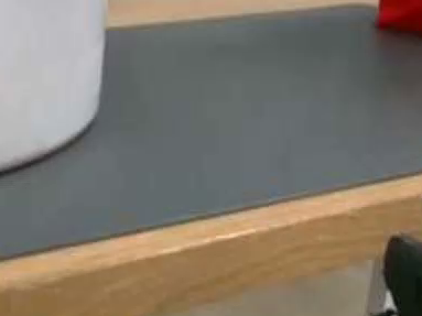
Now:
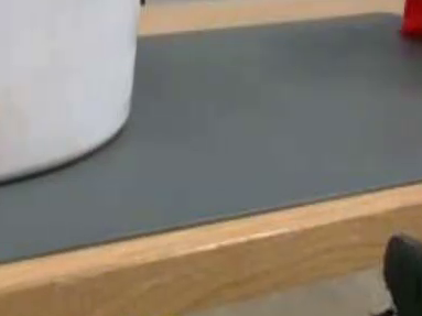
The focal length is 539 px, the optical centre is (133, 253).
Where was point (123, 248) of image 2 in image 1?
[87, 250]
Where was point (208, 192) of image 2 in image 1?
[176, 190]
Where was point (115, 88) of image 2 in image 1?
[82, 84]
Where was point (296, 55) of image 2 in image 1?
[271, 48]
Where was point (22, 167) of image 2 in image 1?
out of view
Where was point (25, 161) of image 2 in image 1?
out of view
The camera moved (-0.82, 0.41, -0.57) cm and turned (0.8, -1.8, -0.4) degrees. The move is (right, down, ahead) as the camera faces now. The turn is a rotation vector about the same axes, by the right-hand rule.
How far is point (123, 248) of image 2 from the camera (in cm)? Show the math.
Match in image 1: (87, 250)
Lens distortion: small
With the camera's turn undone = (87, 250) rotated by (-0.8, 1.8, 0.4) degrees = (104, 257)
Disparity in x = 104 − 123 = -19 px
Pixels from centre = 104 − 133 = -29 px
Depth = (focal length × move right − pixels from centre × move ahead) / disparity = (539 × (-0.82) − (-29) × (-0.57)) / (-19) = (-441.98 − 16.53) / (-19) = -458.51 / (-19) = 24.1 cm
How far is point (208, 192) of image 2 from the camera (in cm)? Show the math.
Match in image 1: (176, 190)
Lens distortion: small, but non-square pixels can throw off triangulation
Depth by eye ≈ 26.9 cm
